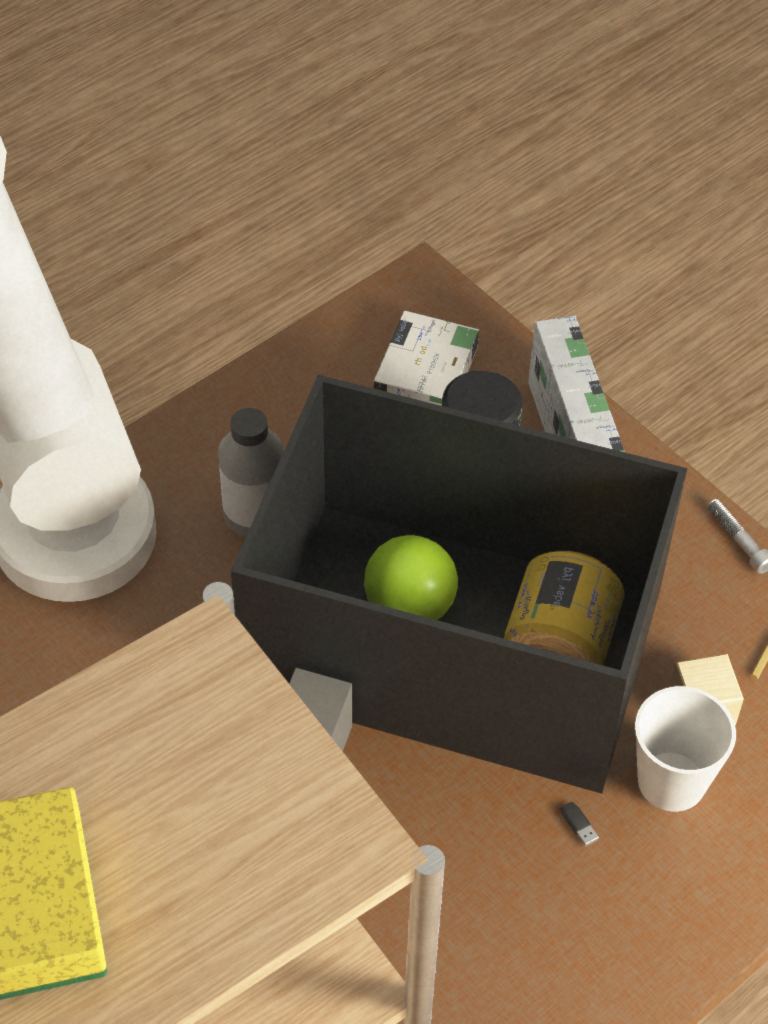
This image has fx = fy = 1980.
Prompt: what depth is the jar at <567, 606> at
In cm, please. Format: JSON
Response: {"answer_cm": 155}

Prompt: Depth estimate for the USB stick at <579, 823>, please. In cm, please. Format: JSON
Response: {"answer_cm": 152}

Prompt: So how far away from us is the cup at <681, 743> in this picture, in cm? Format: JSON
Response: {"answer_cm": 156}

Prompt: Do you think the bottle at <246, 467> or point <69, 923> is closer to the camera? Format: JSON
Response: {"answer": "point <69, 923>"}

